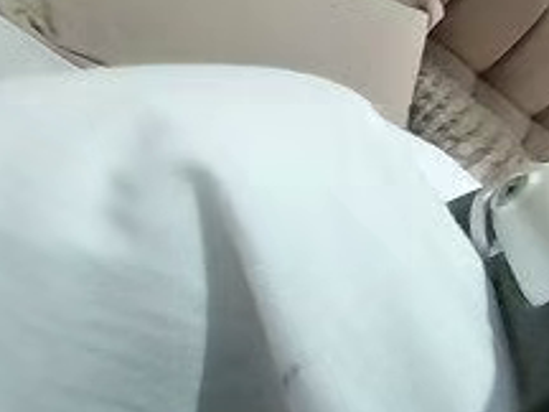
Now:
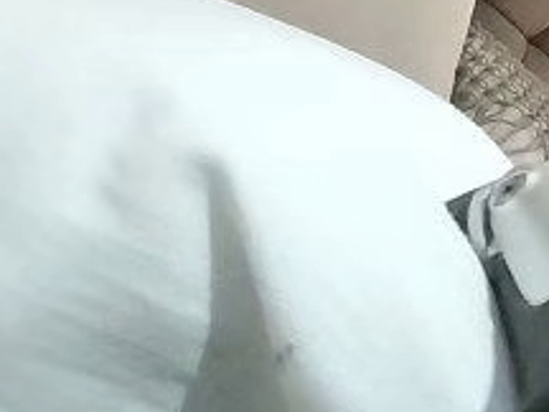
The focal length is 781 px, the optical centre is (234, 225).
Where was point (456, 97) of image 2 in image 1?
[413, 132]
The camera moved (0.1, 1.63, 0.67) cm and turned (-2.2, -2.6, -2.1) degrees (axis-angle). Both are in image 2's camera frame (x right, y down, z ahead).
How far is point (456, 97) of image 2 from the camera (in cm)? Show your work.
Match in image 1: (413, 132)
Lens distortion: small
With the camera's turn undone = (413, 132) rotated by (2.2, 2.6, 2.1) degrees = (456, 108)
Parallax in y = 108 - 97 = 11 px
Pixels from centre = 108 - 225 = -117 px
Depth = (focal length × move down - pixels from centre × move ahead) / parallax = (781 × 1.63 - (-117) × 0.67) / 11 = (1273.03 - (-78.39)) / 11 = 1351.42 / 11 = 122.9 cm
